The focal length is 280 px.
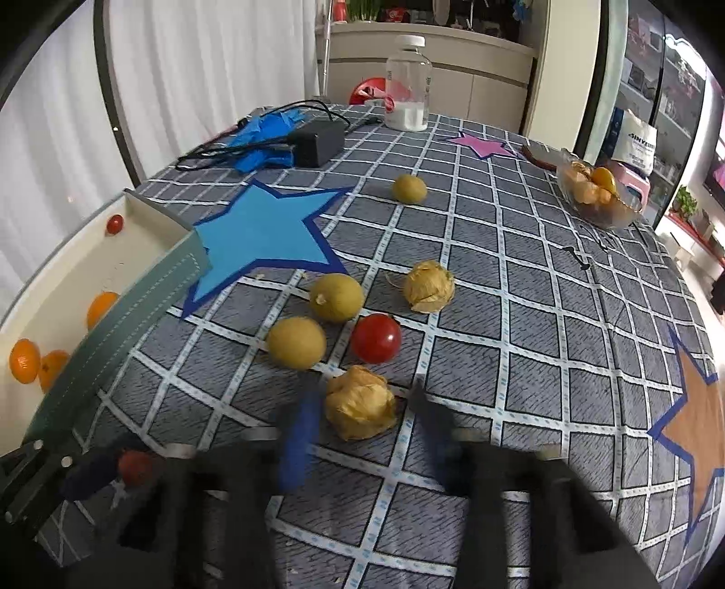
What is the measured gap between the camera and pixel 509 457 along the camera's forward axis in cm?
6.5

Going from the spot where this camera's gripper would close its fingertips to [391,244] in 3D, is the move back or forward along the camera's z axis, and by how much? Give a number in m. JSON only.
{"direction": "forward", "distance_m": 0.059}

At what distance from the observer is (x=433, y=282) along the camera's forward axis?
0.459ft

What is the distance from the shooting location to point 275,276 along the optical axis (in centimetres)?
17.0

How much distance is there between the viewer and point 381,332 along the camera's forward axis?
0.413ft

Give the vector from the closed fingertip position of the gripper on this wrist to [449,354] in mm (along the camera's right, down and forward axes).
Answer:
(42, -13, 9)

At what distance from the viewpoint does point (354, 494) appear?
0.10 metres

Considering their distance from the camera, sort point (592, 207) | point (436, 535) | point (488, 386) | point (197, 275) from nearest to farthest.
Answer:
point (436, 535), point (488, 386), point (197, 275), point (592, 207)

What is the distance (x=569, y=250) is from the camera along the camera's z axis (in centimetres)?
19.3

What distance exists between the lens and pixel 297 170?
0.27 meters

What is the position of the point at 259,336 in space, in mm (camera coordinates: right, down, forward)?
(-57, 14, 143)

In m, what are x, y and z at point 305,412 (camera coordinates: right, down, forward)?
(-0.021, 0.036, 0.093)

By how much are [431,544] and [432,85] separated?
1.58m

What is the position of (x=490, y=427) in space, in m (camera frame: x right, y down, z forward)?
(0.059, 0.055, 0.113)

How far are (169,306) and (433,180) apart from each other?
0.838 ft

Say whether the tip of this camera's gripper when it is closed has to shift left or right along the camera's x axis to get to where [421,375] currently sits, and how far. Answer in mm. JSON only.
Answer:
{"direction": "right", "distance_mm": 26}

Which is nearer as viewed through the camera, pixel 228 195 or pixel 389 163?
pixel 228 195

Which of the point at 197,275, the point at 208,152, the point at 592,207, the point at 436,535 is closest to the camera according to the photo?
the point at 436,535

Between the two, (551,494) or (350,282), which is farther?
(350,282)

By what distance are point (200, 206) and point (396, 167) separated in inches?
8.10

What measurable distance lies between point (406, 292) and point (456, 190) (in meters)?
0.15

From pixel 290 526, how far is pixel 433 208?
23.6cm

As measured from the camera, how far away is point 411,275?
0.474ft

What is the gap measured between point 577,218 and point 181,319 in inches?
14.69

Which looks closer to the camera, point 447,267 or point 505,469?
point 505,469

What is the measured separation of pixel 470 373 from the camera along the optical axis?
131mm

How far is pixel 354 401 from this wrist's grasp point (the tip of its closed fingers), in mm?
29
